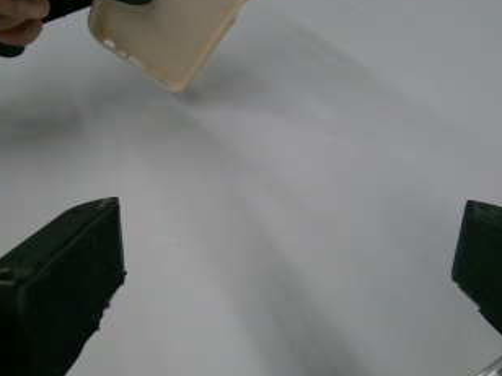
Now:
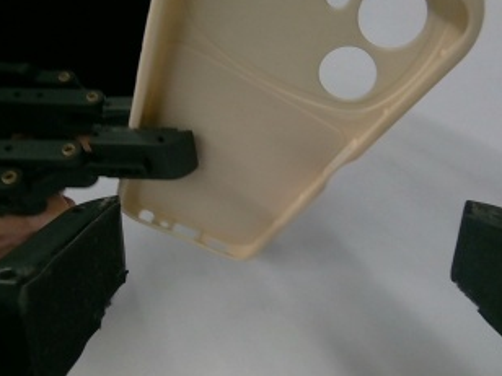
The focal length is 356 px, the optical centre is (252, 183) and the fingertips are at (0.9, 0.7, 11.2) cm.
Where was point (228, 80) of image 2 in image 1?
out of view
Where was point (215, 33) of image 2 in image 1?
out of view
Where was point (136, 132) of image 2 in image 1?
out of view
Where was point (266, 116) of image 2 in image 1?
out of view
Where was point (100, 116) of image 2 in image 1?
out of view
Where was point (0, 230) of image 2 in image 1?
out of view
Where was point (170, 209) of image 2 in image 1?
[127, 41]
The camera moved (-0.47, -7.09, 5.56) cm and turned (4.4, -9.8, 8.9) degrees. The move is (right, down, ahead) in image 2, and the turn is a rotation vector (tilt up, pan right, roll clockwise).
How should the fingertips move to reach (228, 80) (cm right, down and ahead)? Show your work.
Match in image 1: out of view, so can't triangulate
Estimated depth ≈ 12.4 cm
Right of the camera = (x − centre x) × depth / focal length = (228 − 252) × 12.4 / 356 = -0.8 cm
Down from the camera = (y − centre y) × depth / focal length = (80 − 183) × 12.4 / 356 = -3.6 cm
From the fingertips = (right, down, depth) − fingertips = (-0.8, -3.6, 12.4) − (0.9, 0.7, 11.2) = (-1.7, -4.3, 1.2) cm
Would the fingertips close on that exact spot? no
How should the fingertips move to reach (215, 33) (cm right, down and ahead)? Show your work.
Match in image 1: out of view, so can't triangulate
Estimated depth ≈ 11.2 cm
Right of the camera = (x − centre x) × depth / focal length = (215 − 252) × 11.2 / 356 = -1.2 cm
Down from the camera = (y − centre y) × depth / focal length = (33 − 183) × 11.2 / 356 = -4.7 cm
From the fingertips = (right, down, depth) − fingertips = (-1.2, -4.7, 11.2) − (0.9, 0.7, 11.2) = (-2.1, -5.4, 0.0) cm
Would the fingertips close on that exact spot? no
